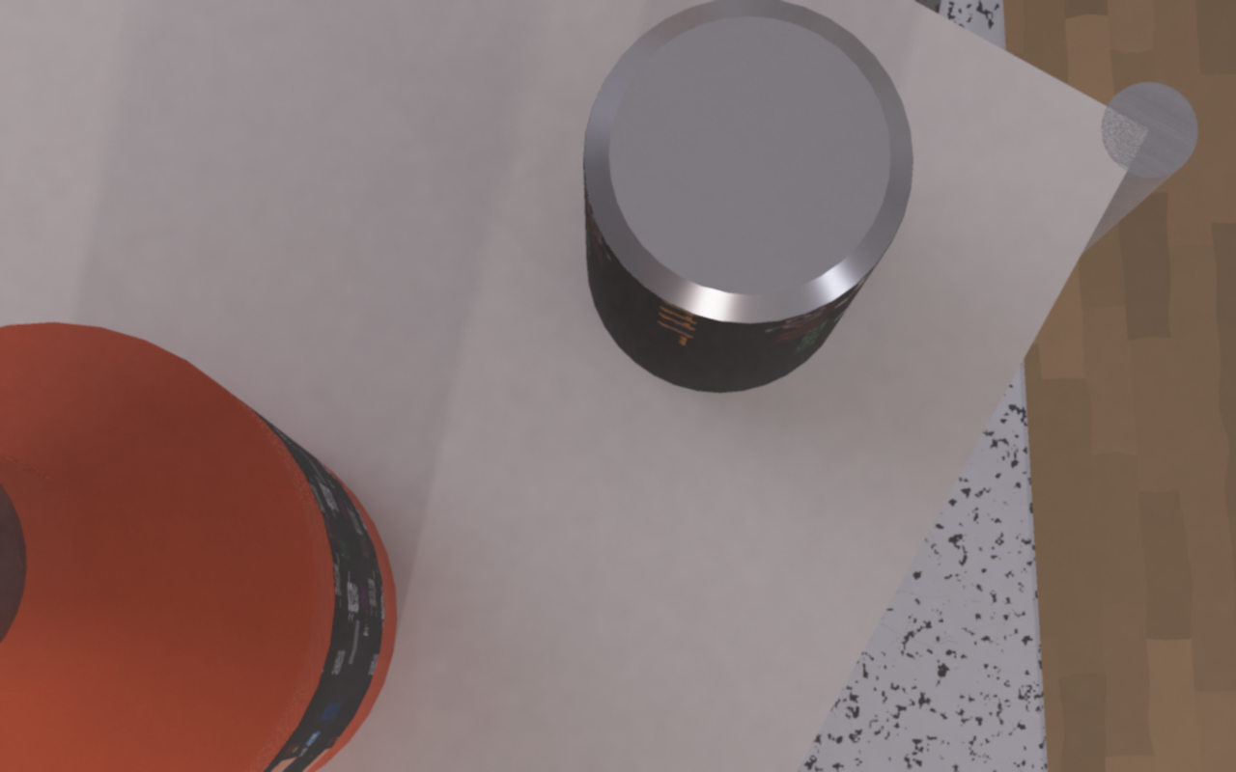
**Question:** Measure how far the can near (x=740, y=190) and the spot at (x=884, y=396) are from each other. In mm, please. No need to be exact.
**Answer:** 140 millimetres

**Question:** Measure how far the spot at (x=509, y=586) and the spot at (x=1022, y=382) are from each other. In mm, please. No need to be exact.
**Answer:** 581 millimetres

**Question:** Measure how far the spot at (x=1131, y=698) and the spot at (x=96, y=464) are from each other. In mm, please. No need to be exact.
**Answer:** 1458 millimetres

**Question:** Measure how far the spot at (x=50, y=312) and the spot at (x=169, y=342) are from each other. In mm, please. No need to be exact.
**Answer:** 25 millimetres

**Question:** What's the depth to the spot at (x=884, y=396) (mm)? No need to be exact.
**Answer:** 640 millimetres

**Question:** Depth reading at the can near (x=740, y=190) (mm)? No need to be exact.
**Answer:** 508 millimetres

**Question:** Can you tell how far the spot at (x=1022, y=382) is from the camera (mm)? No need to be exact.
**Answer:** 1189 millimetres

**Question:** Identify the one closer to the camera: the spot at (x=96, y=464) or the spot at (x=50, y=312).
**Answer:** the spot at (x=96, y=464)

